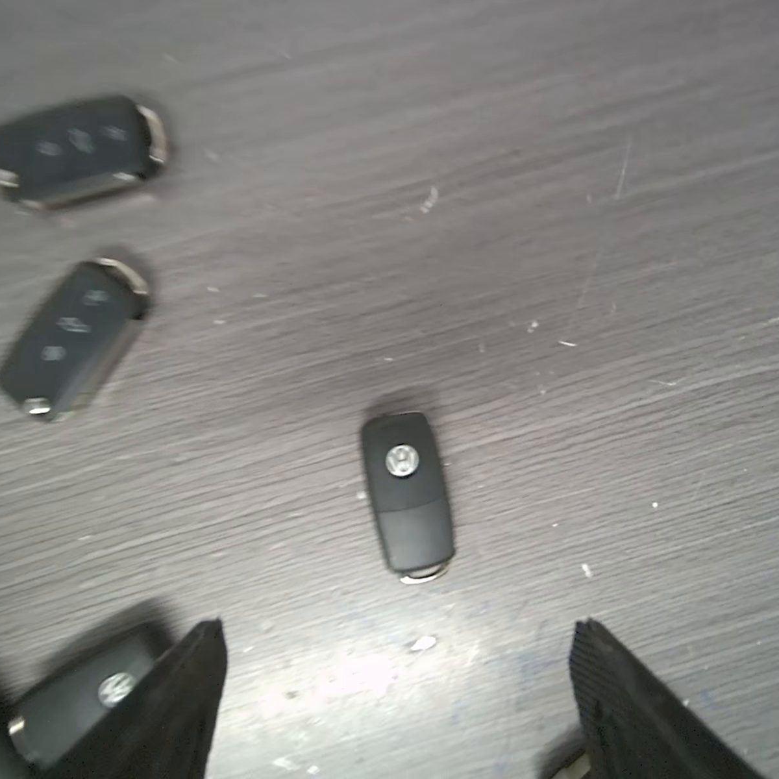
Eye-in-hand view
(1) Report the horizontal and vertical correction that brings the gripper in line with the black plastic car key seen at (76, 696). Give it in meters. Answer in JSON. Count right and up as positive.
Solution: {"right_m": -0.141, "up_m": -0.099}
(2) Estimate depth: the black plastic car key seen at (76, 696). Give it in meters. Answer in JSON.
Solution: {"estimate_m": 0.181}
